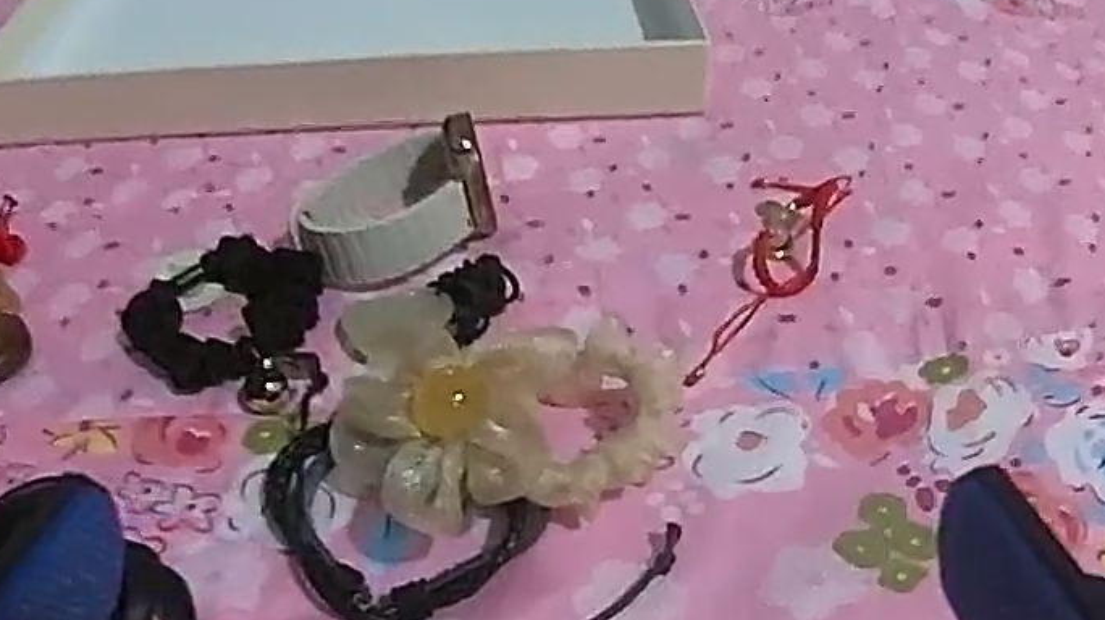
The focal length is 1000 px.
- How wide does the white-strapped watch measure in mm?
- 63 mm
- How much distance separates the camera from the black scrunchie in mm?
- 322 mm
